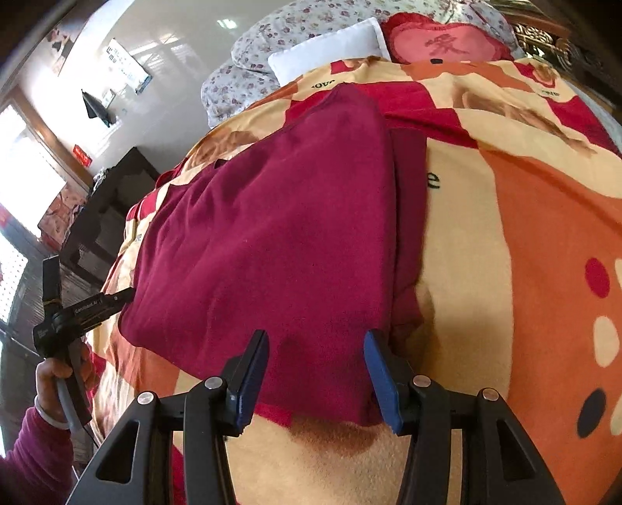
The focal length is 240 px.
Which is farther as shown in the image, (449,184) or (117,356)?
(117,356)

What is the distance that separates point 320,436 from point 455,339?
0.316ft

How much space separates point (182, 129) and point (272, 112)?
127.9cm

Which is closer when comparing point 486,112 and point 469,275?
point 469,275

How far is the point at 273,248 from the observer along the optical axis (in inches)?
6.72

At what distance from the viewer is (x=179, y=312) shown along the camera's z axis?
0.616 feet

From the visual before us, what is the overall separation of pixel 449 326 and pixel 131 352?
1.244 feet

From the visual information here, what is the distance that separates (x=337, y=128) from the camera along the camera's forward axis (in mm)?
169

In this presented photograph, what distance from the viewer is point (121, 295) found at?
0.829 feet

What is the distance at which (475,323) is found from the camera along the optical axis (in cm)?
11.6

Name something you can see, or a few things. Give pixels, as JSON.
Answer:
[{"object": "red heart-shaped cushion", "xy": [446, 40]}, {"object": "dark wooden desk", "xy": [104, 221]}, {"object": "blanket", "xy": [544, 248]}]

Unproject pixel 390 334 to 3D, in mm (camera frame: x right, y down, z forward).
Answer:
(46, 35, 134)

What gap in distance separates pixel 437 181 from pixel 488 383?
0.145 m

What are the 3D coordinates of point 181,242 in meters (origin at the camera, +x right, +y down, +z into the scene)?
(-0.155, -0.040, 0.250)

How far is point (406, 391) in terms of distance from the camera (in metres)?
0.071

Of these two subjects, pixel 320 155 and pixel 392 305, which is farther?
pixel 320 155

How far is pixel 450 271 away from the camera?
0.443 feet

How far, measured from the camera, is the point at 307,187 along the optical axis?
0.175 m
